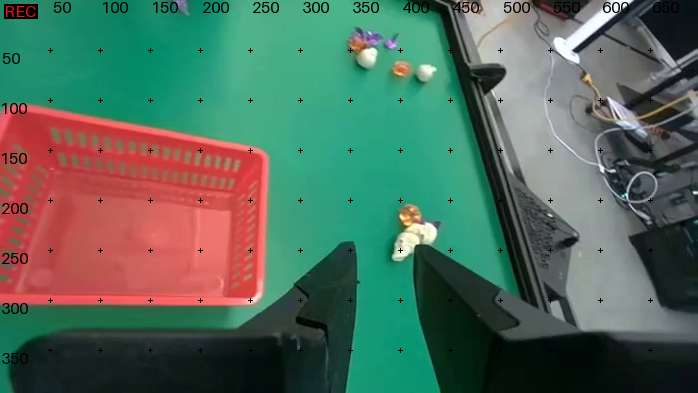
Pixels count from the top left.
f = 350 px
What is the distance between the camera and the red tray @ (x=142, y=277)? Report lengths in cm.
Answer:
The red tray @ (x=142, y=277) has a depth from the camera of 24.6 cm.
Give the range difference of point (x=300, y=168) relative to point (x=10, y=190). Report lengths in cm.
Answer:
Along the optical axis, point (x=300, y=168) lies beyond point (x=10, y=190) by 14.4 cm.
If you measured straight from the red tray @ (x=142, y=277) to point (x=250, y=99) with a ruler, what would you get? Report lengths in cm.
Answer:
In the real scene, the red tray @ (x=142, y=277) and point (x=250, y=99) are separated by 19.4 cm, point to point.
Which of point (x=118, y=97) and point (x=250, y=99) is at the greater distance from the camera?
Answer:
Between point (x=118, y=97) and point (x=250, y=99), the greater distance from the camera belongs to point (x=250, y=99).
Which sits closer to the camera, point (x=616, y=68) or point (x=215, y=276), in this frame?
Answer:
Weighing point (x=616, y=68) against point (x=215, y=276) for camera distance, the nearer is point (x=215, y=276).
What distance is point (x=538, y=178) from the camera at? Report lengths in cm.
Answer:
Judging by eye, point (x=538, y=178) is 215.0 cm from the camera.
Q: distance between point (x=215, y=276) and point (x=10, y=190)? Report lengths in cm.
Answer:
In the real scene, point (x=215, y=276) and point (x=10, y=190) are separated by 13.2 cm, point to point.
